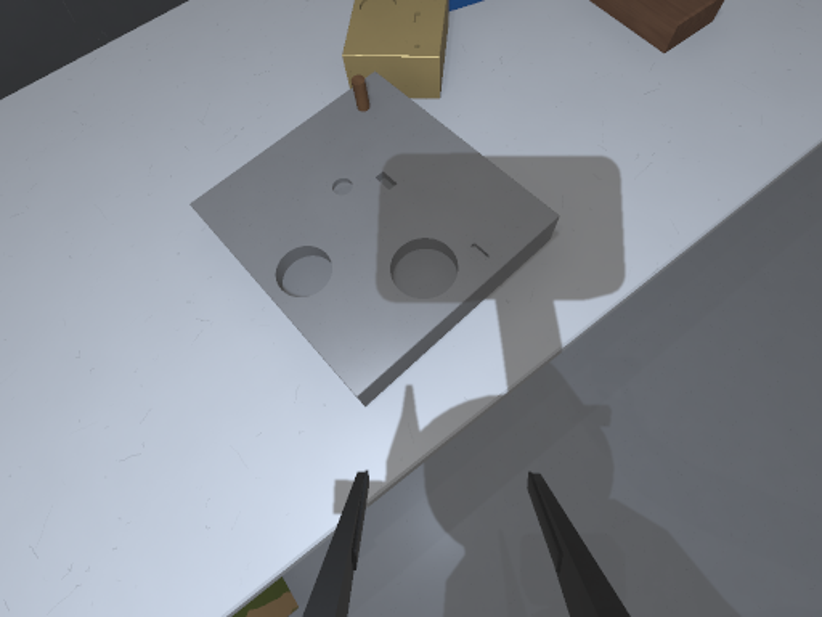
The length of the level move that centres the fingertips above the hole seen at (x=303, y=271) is 178 mm.
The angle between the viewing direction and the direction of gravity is 22°.
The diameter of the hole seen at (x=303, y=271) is 42 mm.
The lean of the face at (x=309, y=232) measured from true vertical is 90°.
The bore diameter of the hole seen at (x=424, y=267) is 49 mm.
